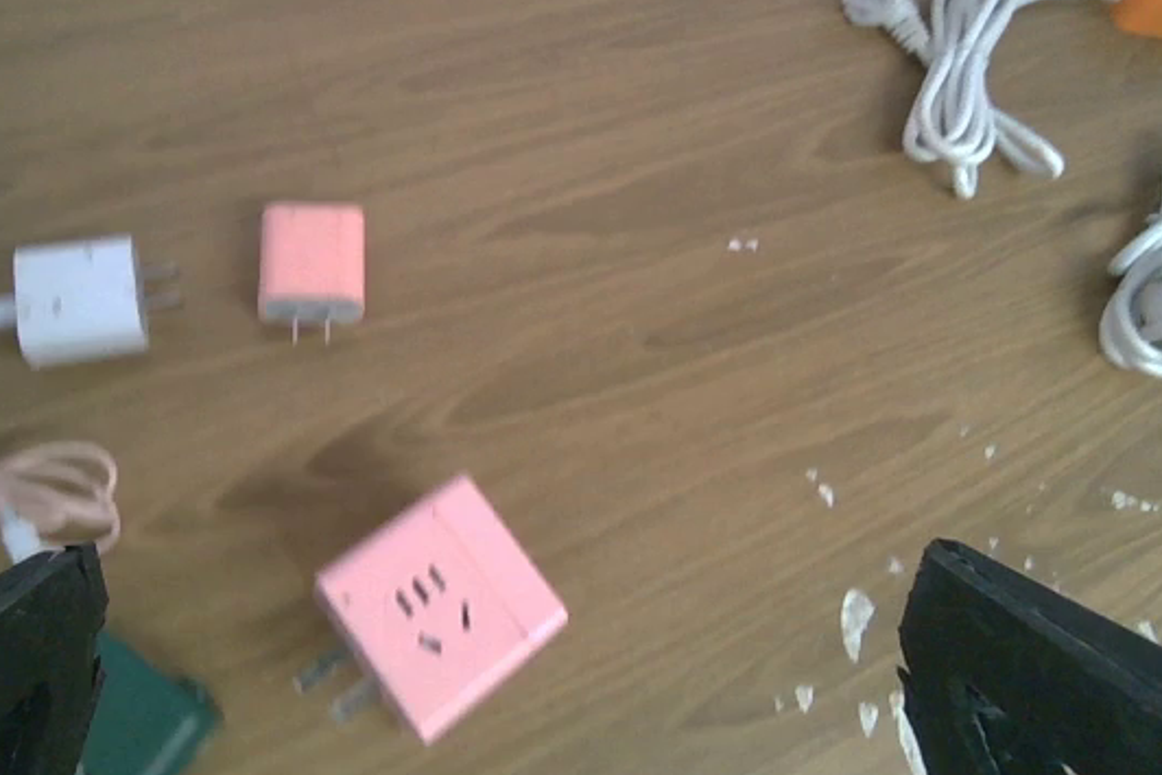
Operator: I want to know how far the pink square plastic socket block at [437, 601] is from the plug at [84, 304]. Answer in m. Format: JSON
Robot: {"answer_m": 0.170}
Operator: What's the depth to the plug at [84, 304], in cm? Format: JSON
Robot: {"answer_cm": 31.5}
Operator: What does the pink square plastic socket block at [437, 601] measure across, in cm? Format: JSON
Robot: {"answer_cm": 6.0}
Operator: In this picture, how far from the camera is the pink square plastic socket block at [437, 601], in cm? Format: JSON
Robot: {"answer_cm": 26.5}
